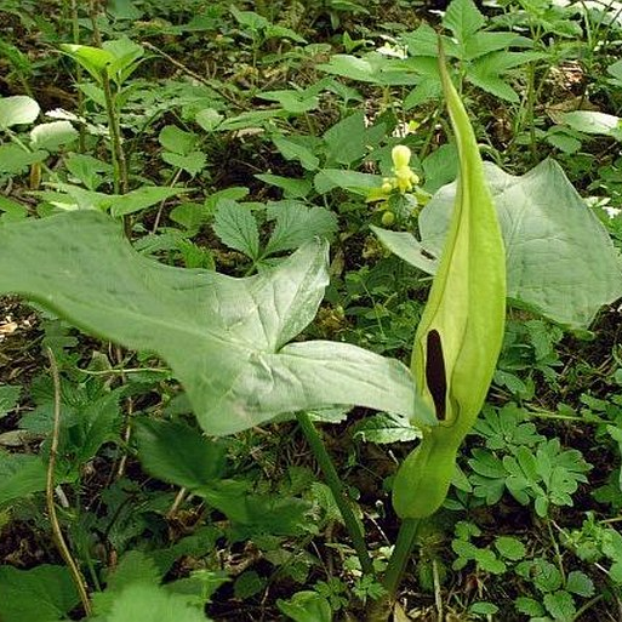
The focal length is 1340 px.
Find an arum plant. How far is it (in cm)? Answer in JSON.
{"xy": [454, 338], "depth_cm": 56.1}
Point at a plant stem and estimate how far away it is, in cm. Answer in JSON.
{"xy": [51, 491], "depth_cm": 57.8}
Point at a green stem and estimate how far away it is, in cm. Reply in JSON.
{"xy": [336, 491], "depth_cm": 61.2}
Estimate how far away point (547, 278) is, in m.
0.622
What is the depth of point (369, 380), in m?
0.518
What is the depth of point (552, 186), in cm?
65.8
